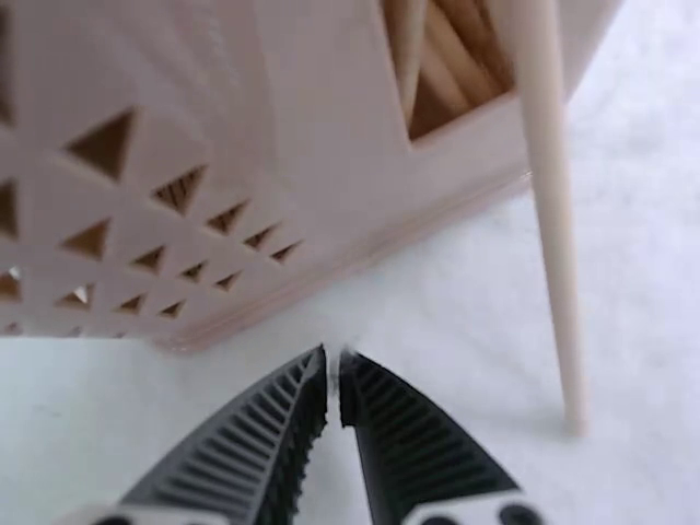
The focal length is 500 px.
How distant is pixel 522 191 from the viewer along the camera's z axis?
0.16 metres

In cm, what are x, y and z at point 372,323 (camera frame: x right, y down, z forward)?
(1.1, 2.1, 16.0)

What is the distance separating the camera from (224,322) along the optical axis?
164 millimetres

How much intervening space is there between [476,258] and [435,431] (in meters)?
0.08

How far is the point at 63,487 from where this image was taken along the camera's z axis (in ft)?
0.53

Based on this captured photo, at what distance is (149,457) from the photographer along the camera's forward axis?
0.16 m

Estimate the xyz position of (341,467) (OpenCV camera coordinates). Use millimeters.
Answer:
(1, 63, 149)

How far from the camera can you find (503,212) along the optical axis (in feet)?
0.53

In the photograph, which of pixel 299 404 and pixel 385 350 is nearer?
pixel 299 404

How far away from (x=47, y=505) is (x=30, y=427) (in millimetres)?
26

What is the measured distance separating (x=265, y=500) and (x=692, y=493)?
126 mm

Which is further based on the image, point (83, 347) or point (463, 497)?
point (83, 347)

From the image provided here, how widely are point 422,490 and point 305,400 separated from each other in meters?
0.04

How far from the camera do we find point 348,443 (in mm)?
150

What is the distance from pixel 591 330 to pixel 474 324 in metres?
0.03

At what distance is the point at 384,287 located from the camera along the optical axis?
0.532 ft

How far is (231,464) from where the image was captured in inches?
3.40

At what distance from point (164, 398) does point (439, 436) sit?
0.10 metres

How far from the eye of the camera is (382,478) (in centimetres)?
8.5

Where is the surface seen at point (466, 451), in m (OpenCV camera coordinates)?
(0.023, 0.034, 0.088)
